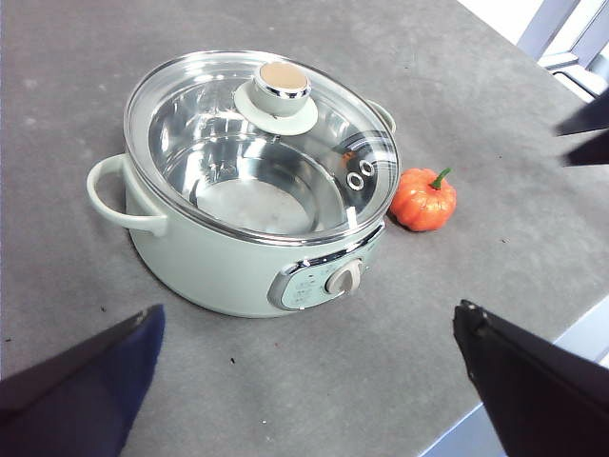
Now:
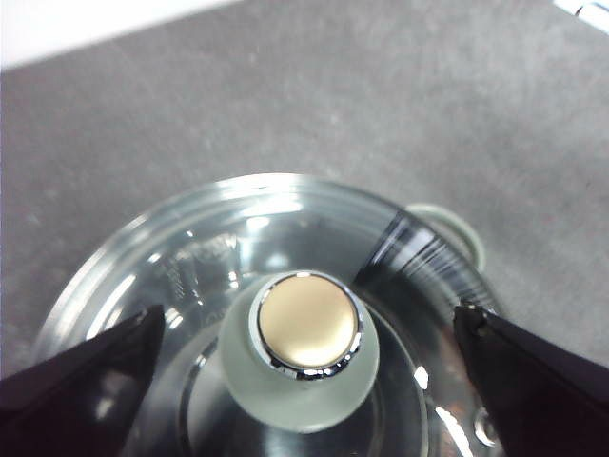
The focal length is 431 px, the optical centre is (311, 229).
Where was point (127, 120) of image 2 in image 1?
[175, 45]
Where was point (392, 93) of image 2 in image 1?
[371, 73]
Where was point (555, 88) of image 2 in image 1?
[493, 96]
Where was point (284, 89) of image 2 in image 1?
[292, 52]
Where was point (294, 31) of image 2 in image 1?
[307, 20]
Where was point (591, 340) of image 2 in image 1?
[472, 237]
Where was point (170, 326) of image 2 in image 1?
[196, 134]
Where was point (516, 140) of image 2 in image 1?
[454, 119]
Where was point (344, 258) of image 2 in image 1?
hidden
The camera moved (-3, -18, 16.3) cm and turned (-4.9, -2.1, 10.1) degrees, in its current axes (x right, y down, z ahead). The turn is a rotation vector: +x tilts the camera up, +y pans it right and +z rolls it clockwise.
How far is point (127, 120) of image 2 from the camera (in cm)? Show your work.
Same point in image 1: (175, 45)
Lens distortion: small
Without the rotation = (175, 45) rotated by (4.9, 2.1, -10.1) degrees = (153, 29)
Parallax in y = 29 - 120 = -91 px
Pixels from centre = 29 - 229 = -200 px
Depth = (focal length × move down - pixels from centre × move ahead) / parallax = (431 × (-18) - (-200) × 16.3) / (-91) = (-7758 - (-3260)) / (-91) = -4498 / (-91) = 49.4 cm
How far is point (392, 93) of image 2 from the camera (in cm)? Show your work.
Same point in image 1: (371, 73)
Lens distortion: small
Without the rotation = (371, 73) rotated by (4.9, 2.1, -10.1) degrees = (357, 19)
Parallax in y = 19 - 93 = -74 px
Pixels from centre = 19 - 229 = -210 px
Depth = (focal length × move down - pixels from centre × move ahead) / parallax = (431 × (-18) - (-210) × 16.3) / (-74) = (-7758 - (-3423)) / (-74) = -4335 / (-74) = 58.6 cm
